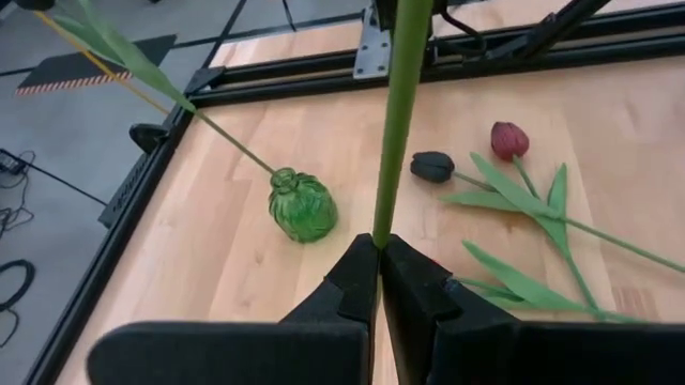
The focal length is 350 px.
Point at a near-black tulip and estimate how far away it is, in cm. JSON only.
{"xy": [431, 167], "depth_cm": 37.1}
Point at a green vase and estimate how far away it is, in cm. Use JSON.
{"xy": [303, 209], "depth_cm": 35.4}
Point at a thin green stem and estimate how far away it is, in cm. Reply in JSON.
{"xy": [650, 256], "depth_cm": 28.7}
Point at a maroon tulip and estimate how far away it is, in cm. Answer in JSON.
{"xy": [510, 142], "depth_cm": 36.1}
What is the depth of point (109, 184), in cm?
196.0
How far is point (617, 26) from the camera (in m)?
0.43
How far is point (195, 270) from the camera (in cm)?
40.6
